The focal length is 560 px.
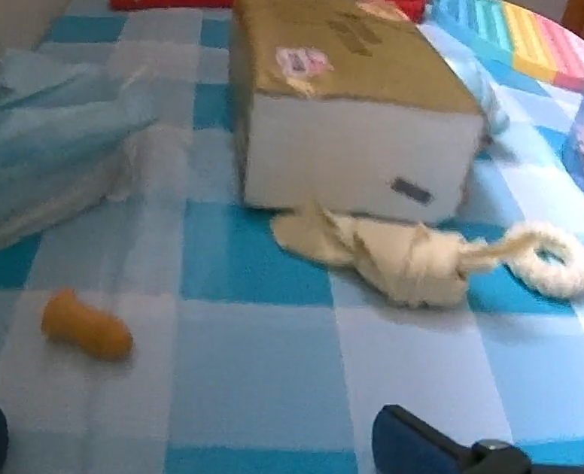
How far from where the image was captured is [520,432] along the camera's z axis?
174 millimetres

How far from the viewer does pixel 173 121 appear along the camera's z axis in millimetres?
284

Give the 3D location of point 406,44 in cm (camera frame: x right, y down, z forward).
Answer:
(5.6, -9.0, 24.9)

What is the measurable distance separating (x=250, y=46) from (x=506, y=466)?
0.616 feet

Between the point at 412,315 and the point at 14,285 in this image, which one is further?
the point at 412,315

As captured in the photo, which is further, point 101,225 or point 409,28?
point 409,28

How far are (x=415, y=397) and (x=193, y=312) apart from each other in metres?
0.081

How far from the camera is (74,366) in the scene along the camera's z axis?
164 millimetres

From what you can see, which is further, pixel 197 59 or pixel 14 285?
pixel 197 59

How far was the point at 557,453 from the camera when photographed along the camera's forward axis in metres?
0.169

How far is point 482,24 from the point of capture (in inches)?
19.47

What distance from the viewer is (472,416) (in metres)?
0.176

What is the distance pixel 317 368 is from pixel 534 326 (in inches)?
3.84

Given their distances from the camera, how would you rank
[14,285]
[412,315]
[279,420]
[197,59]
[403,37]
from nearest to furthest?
[279,420]
[14,285]
[412,315]
[403,37]
[197,59]

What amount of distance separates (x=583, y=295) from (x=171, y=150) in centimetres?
20.6

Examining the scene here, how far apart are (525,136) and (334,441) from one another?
263 millimetres

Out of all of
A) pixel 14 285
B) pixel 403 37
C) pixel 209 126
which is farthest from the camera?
pixel 209 126

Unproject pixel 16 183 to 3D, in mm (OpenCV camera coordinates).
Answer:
(-98, -21, 183)

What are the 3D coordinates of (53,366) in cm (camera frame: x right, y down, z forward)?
(-7.5, 4.1, 16.3)

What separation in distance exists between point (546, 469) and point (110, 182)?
0.643 feet

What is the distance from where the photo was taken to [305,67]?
0.686ft

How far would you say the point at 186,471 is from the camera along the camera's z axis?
0.145m

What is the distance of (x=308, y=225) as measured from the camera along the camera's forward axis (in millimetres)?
223
